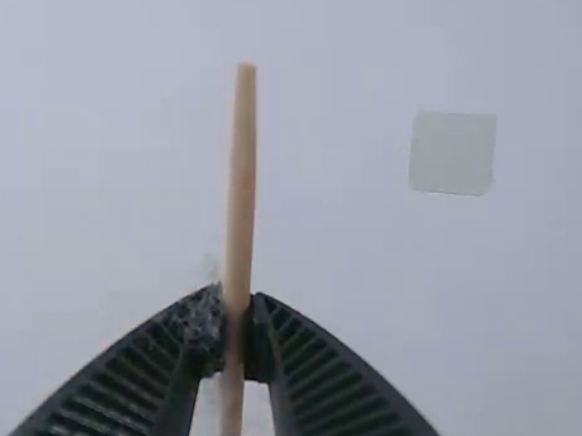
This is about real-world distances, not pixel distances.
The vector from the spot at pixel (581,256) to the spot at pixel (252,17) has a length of 11 inches.
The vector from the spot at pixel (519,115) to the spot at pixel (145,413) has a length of 15 inches.
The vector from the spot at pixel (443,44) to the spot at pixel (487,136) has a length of 3 inches.
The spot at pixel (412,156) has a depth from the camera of 17 inches.
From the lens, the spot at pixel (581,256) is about 16 inches away.
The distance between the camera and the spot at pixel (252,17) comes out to 17 inches.
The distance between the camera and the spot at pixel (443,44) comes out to 16 inches.
